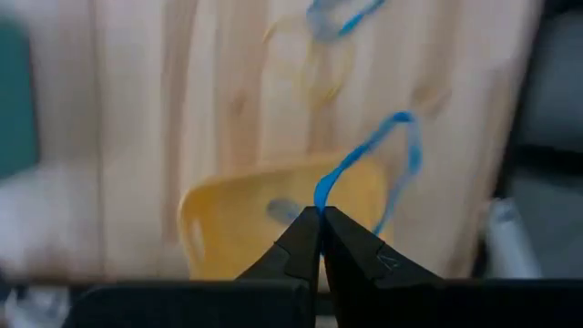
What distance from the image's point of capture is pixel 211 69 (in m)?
0.256

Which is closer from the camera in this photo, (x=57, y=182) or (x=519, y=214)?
(x=57, y=182)

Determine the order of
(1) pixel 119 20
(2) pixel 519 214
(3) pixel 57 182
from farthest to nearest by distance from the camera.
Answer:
(2) pixel 519 214 > (3) pixel 57 182 > (1) pixel 119 20

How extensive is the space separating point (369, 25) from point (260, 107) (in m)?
0.120

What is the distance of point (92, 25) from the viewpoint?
24.2cm

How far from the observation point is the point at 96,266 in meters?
0.288

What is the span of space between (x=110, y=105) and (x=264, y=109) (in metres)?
0.135

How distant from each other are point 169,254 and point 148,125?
0.127 meters

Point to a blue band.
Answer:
[364,173]

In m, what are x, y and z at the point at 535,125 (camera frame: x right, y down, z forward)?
(0.238, -0.041, 0.288)

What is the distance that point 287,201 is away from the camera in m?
0.284

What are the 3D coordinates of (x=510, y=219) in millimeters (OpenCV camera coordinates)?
(212, 51, 286)

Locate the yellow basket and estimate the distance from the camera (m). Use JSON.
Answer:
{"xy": [271, 217], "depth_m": 0.287}

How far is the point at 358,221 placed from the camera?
0.297 metres

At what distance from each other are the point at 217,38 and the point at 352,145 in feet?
0.503

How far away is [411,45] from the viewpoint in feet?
0.865

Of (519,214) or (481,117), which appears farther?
(519,214)

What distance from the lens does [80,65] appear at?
24.7cm

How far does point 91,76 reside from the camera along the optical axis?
9.85 inches
